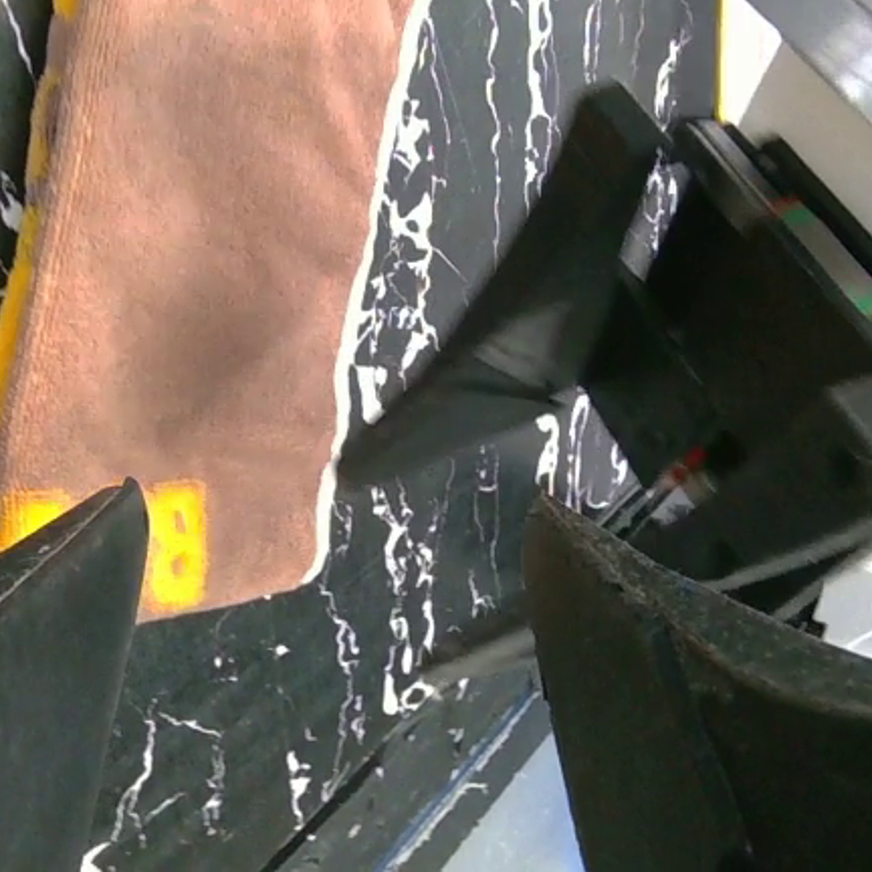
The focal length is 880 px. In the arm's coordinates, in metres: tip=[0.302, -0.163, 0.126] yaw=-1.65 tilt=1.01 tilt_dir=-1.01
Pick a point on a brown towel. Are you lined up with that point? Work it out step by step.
Brown towel: pixel (192, 255)
Going straight down, the gripper lands at: (16, 392)
Error right in the picture: about 0.056 m
Error up in the picture: about 0.025 m
Picture right, in the arm's axes = (cos(yaw), sin(yaw)) = (cos(-1.65), sin(-1.65)) = (-0.079, -0.997)
Picture up, in the arm's axes = (-sin(yaw), cos(yaw)) = (0.997, -0.079)
Move = error right * picture right + error up * picture up = 0.056 * (-0.079, -0.997) + 0.025 * (0.997, -0.079) = (0.021, -0.058) m
Target = tip + move = (0.302, -0.163) + (0.021, -0.058) = (0.323, -0.221) m
Length of the move = sqrt(0.021^2 + (-0.058)^2) = 0.062 m
Lined up (within 0.02 m)? 0.062 >= 0.02, so no
